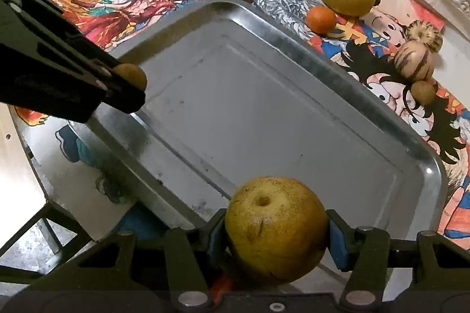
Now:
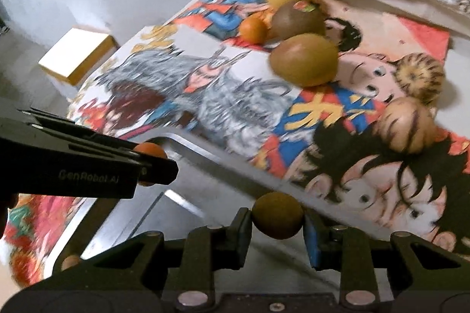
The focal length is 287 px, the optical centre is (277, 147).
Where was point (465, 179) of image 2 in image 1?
[446, 115]
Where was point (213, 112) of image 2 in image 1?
[269, 5]
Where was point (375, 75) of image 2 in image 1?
[388, 27]
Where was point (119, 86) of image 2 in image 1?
out of view
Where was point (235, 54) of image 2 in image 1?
out of view
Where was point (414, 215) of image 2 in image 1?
[414, 121]
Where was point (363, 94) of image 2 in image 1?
[380, 35]
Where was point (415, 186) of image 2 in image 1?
[414, 104]
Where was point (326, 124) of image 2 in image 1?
[355, 42]
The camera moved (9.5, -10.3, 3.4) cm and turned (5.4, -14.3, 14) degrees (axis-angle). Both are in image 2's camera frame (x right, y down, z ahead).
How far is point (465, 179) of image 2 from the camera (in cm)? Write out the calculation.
In image 1: (446, 115)
Lens distortion: too large to triangulate
Estimated depth ≈ 22.2 cm
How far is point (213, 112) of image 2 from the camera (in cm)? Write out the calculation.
In image 1: (269, 5)
Lens distortion: too large to triangulate
Estimated depth ≈ 27.9 cm
